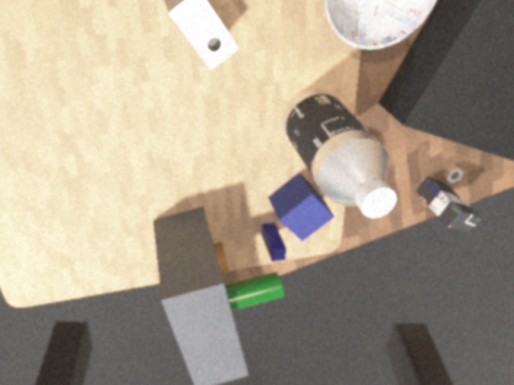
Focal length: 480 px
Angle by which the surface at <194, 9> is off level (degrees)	0
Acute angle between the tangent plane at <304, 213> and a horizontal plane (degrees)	1
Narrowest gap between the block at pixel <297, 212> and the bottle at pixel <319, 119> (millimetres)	37
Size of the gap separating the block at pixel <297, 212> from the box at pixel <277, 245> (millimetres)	18
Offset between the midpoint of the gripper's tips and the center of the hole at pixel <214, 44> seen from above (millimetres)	52
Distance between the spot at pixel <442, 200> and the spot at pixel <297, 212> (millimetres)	189
